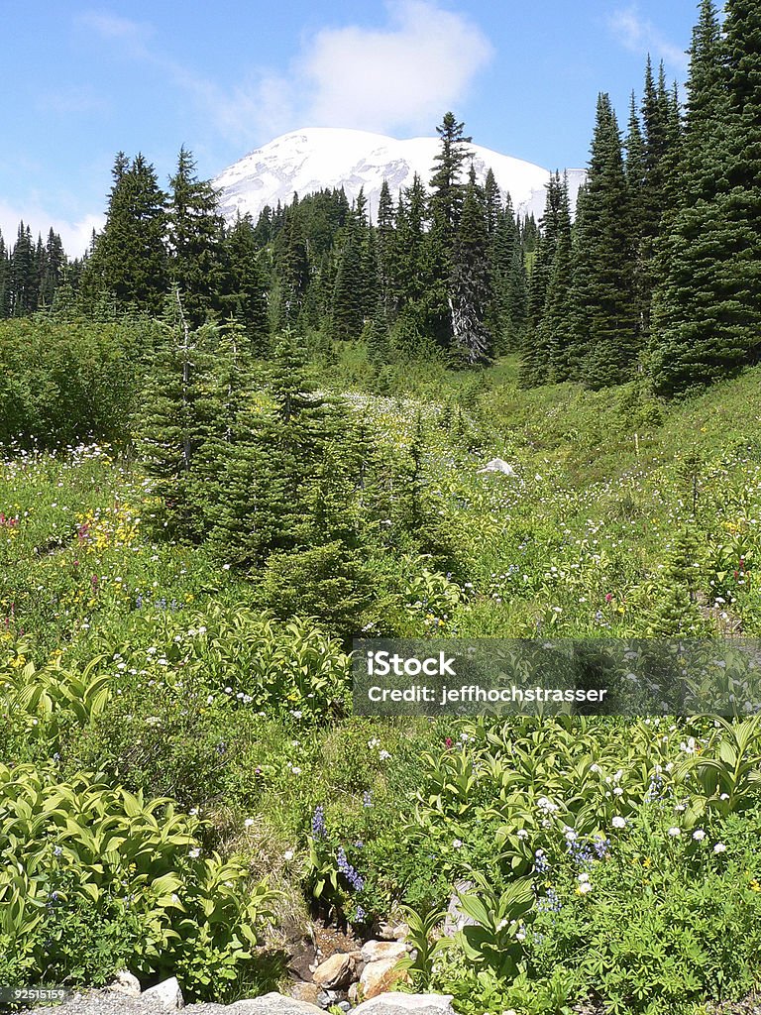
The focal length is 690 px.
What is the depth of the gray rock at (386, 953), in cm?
455.1
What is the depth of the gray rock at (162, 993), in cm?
350.8
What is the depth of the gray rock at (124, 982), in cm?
353.5
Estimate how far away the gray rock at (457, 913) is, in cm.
448.0
